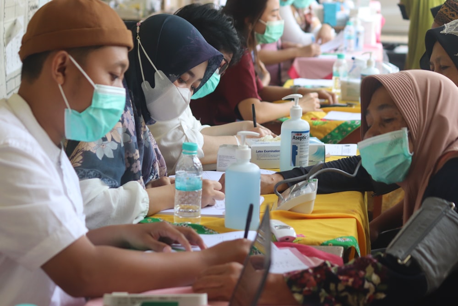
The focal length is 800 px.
* **estimated width of the blue sanitizer bottle at (242, 187):** 0.08 metres
* **real-world larger the blurred water bottle at (188, 185)/the blue sanitizer bottle at (242, 187):** the blue sanitizer bottle
* **the blurred water bottle at (188, 185) - width:** 0.06 metres
* **the face mask ear loop at (144, 52) depth (from camera):** 1.98 metres
